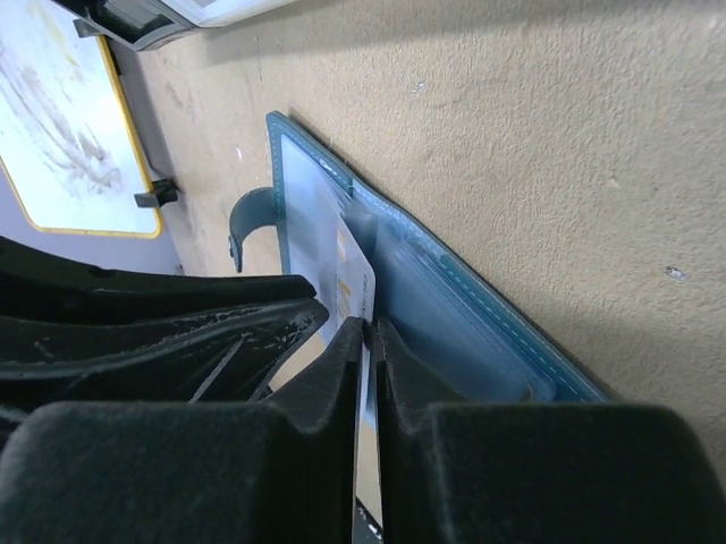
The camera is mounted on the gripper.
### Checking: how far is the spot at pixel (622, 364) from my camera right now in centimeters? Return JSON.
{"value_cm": 9.0}

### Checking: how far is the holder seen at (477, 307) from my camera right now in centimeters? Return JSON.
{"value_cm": 11.6}

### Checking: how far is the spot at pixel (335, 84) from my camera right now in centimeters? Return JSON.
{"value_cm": 14.3}

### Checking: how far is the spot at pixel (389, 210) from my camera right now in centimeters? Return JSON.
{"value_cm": 13.5}

